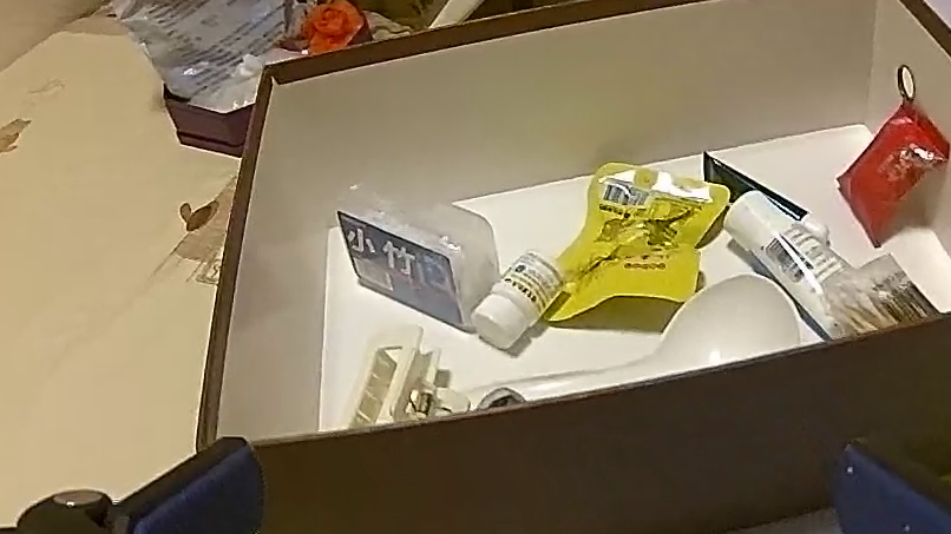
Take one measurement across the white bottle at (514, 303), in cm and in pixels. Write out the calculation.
Physical span ≈ 5.2 cm
Opposite edges: (485, 340), (550, 259)
Apparent span = √((550 - 485)² + (340 - 259)²) = 104 px
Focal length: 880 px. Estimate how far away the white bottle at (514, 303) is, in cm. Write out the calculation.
Depth = focal length · physical span / apparent span = 880 · 5.2 / 104 = 44.0 cm
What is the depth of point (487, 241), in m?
0.434
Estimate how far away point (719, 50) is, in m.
0.475
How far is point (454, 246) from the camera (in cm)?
42.0
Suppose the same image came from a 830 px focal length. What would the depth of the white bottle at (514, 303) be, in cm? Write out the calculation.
Depth = focal length · physical span / apparent span = 830 · 5.2 / 104 = 41.5 cm
